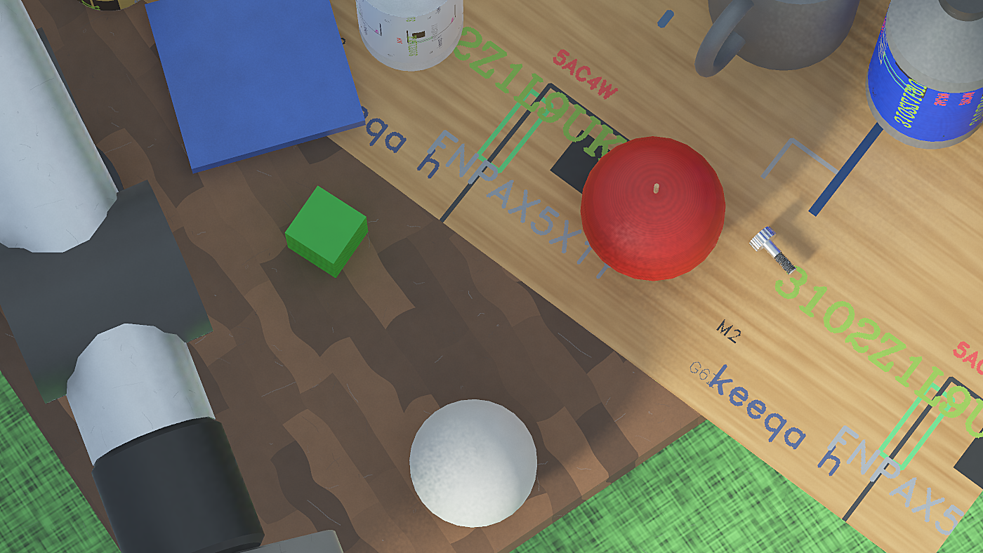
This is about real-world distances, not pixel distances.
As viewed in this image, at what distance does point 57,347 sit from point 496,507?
0.405m

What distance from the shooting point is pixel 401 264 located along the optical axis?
1952mm

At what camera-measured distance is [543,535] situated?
101.24 inches

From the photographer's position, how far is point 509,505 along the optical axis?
187.3cm

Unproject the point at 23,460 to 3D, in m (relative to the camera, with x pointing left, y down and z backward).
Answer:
(0.333, 0.131, -2.585)

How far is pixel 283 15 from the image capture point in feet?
6.484

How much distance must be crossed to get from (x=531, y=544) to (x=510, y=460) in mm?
712

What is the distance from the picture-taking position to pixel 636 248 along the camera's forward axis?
189.3 centimetres

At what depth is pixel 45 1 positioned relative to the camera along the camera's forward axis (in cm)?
198.8

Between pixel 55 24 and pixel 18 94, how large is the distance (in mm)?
471

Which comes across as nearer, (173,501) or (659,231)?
(173,501)

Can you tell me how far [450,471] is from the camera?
1.860 meters

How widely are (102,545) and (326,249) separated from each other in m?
0.705

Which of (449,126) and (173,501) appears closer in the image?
(173,501)

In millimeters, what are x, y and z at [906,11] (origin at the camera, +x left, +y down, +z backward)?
(-211, -135, -1846)

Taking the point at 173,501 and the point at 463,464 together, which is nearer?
the point at 173,501

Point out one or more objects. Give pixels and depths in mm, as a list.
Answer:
- tile (253, 75): 1968 mm
- block (326, 231): 1924 mm

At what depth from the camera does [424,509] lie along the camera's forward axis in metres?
1.919
